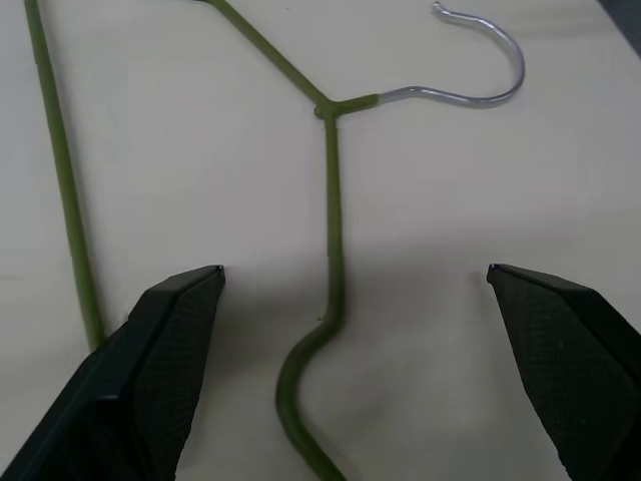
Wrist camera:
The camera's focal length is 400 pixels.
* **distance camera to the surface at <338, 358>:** 10 cm
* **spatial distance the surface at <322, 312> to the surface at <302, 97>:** 7 cm
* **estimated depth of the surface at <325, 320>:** 10 cm
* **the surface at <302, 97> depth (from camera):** 13 cm
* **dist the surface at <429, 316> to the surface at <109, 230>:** 9 cm
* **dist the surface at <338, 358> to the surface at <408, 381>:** 2 cm
